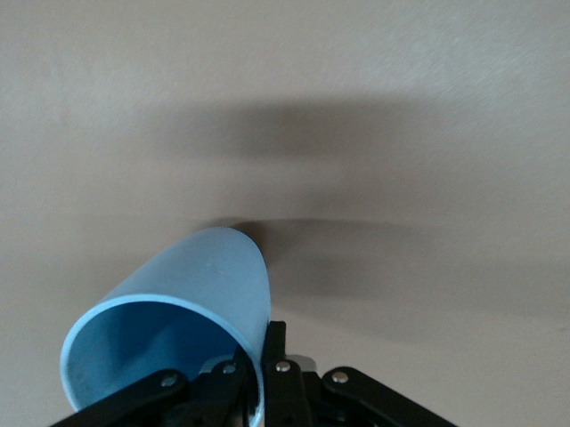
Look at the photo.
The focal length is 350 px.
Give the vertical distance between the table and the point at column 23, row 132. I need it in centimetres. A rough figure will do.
0 centimetres
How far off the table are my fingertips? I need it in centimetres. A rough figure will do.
7 centimetres
